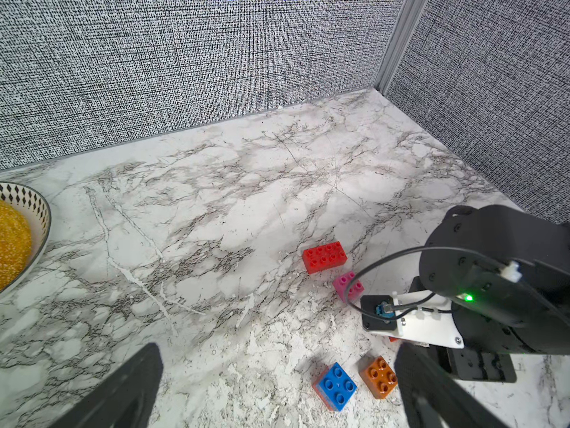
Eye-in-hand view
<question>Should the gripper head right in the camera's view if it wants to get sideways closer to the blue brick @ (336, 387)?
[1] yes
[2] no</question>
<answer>1</answer>
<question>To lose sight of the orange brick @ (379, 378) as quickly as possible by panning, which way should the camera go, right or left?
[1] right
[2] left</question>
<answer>2</answer>
